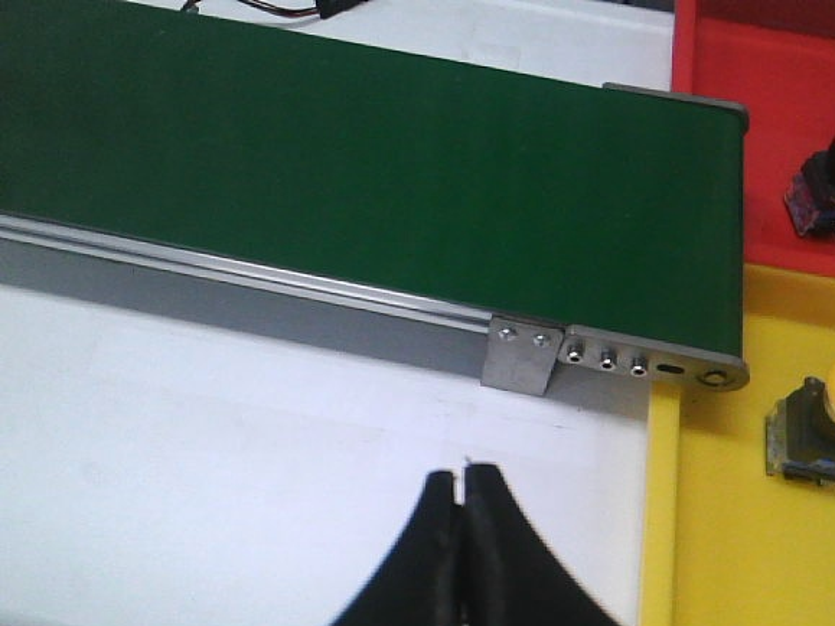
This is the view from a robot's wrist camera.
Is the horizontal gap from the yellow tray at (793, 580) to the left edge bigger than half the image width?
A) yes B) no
A
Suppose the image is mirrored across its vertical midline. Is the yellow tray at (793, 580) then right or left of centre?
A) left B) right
A
